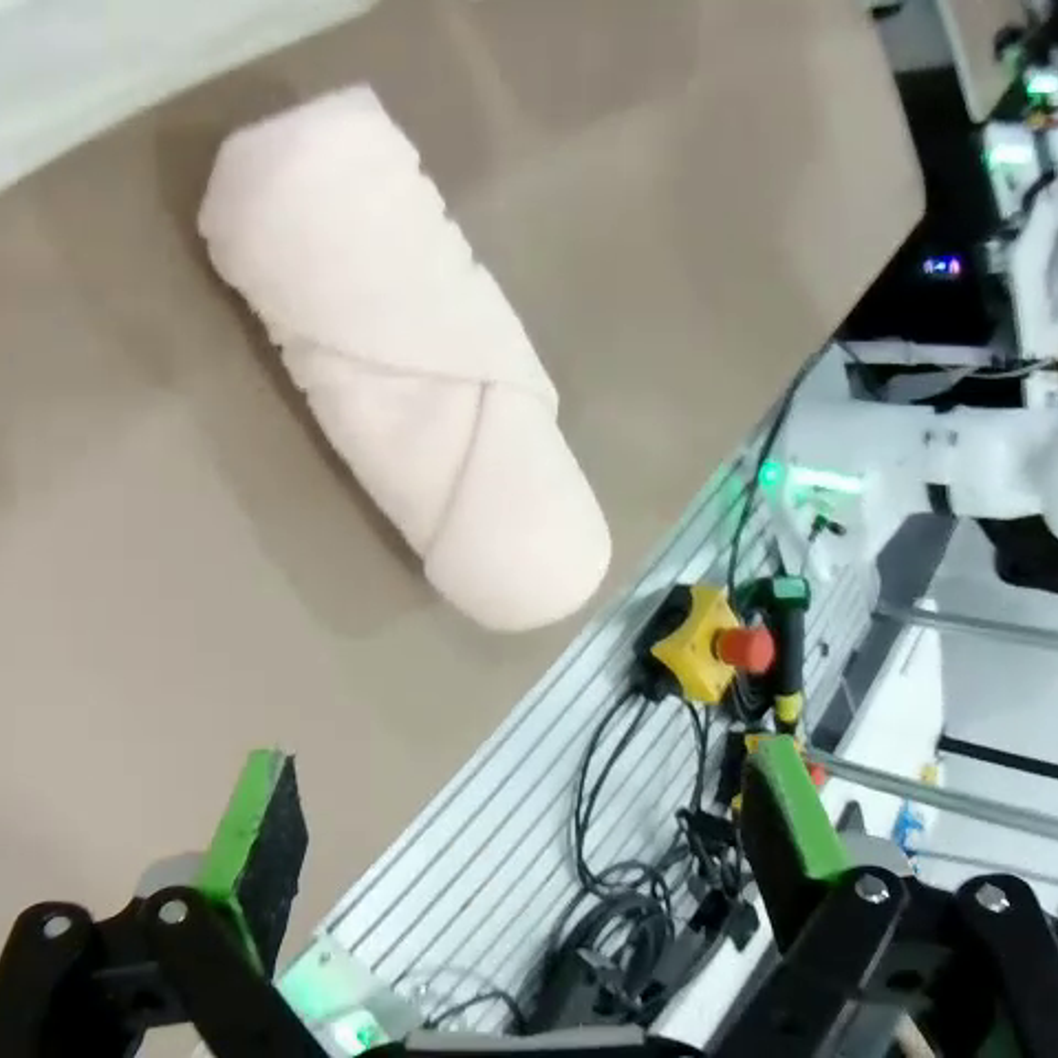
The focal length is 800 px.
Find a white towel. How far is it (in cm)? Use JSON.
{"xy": [406, 347], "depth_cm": 26.0}
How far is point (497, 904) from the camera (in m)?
0.609
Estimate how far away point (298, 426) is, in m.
0.302
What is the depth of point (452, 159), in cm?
33.3
